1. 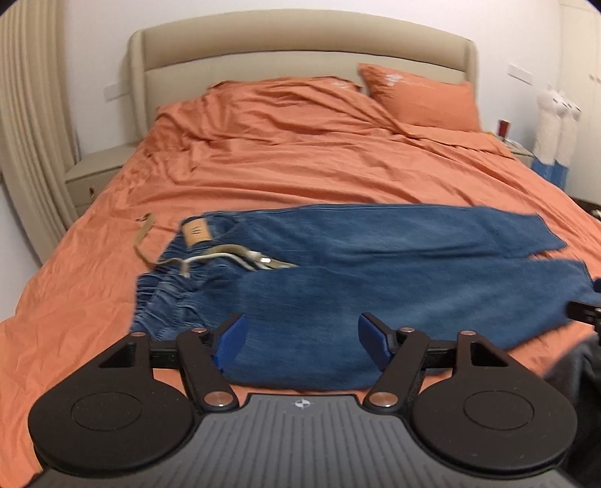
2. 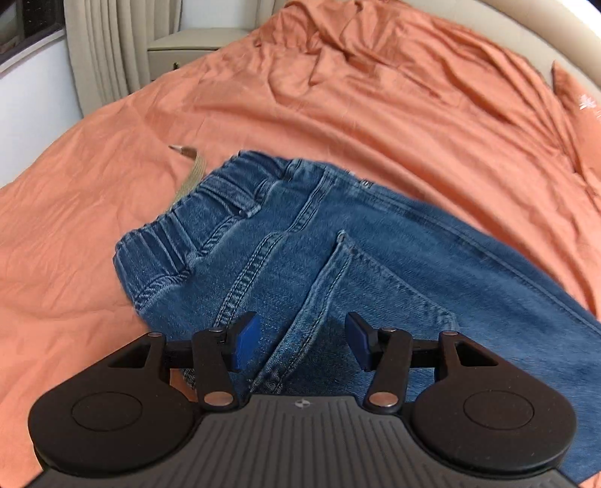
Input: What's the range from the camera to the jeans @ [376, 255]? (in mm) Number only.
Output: 209
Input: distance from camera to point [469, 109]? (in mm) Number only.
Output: 520
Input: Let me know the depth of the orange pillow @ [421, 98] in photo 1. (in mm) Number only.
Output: 1105
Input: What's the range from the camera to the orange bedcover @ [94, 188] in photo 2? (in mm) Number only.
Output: 238
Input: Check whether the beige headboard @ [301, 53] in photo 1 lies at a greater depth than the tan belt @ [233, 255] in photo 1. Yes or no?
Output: Yes
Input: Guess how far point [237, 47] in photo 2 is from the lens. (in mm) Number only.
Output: 605
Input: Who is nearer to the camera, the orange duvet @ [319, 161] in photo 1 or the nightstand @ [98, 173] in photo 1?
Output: orange duvet
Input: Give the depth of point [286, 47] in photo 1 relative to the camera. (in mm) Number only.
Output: 1097
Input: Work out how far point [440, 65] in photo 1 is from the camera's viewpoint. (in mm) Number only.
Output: 1234
